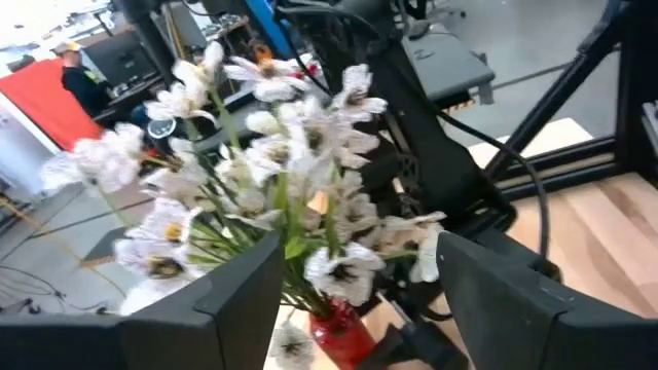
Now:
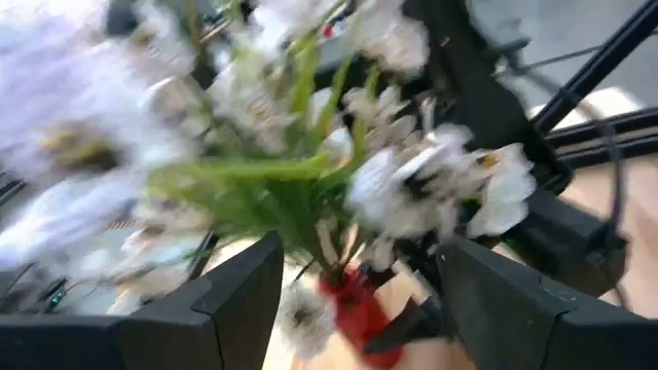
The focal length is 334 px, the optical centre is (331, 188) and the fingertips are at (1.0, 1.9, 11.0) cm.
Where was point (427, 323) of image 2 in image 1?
[403, 347]
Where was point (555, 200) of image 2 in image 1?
[502, 236]
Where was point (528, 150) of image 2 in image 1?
[480, 196]
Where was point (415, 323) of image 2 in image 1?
[395, 347]
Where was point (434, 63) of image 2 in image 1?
[395, 128]
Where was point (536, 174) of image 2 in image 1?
[486, 216]
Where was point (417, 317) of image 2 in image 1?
[396, 341]
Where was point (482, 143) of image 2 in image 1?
[440, 195]
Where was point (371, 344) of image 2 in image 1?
[359, 366]
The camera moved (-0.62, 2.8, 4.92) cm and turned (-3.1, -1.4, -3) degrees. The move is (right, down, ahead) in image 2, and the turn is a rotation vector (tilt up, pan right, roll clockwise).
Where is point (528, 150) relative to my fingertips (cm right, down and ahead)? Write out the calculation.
Match in image 1: (480, 196)
Lens distortion: small
Without the rotation = (480, 196) rotated by (3.1, 1.4, 3) degrees = (490, 186)
Parallax in x = 490 - 528 = -38 px
Pixels from centre = 490 - 331 = 159 px
Depth = (focal length * move right - pixels from centre * move ahead) / parallax = (334 * (-0.62) - 159 * 4.92) / (-38) = (-207.08 - 782.28) / (-38) = -989.36 / (-38) = 26.0 cm
Right of the camera ~ 15.5 cm
Down from the camera ~ -3.0 cm
Offset = (right, down, depth) - fingertips = (15.5, -3.0, 26.0) - (1.0, 1.9, 11.0) = (14.5, -4.9, 15.0) cm
Between the fingers? no
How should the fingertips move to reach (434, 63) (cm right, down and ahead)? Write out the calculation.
Match in image 1: (395, 128)
Lens distortion: small
Without the rotation = (395, 128) rotated by (3.1, 1.4, 3) degrees = (408, 113)
Parallax in y = 113 - 63 = 50 px
Pixels from centre = 113 - 188 = -75 px
Depth = (focal length * move down - pixels from centre * move ahead) / parallax = (334 * 2.8 - (-75) * 4.92) / 50 = (935.2 - (-369)) / 50 = 1304.2 / 50 = 26.1 cm
Right of the camera = (x - centre x) * depth / focal length = (434 - 331) * 26.1 / 334 = 8.0 cm
Down from the camera = (y - centre y) * depth / focal length = (63 - 188) * 26.1 / 334 = -9.8 cm
Offset = (right, down, depth) - fingertips = (8.0, -9.8, 26.1) - (1.0, 1.9, 11.0) = (7.0, -11.7, 15.1) cm
Between the fingers? no
